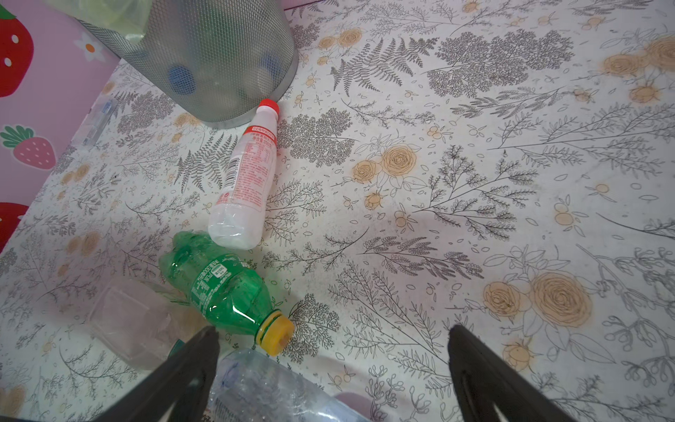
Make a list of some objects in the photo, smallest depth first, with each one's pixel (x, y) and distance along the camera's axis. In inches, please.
1. green plastic bottle: [230, 295]; 8.4 in
2. clear plastic container: [142, 323]; 9.0 in
3. white plastic bottle: [236, 219]; 9.5 in
4. metal mesh trash bin: [217, 59]; 11.7 in
5. clear plastic container: [93, 125]; 20.1 in

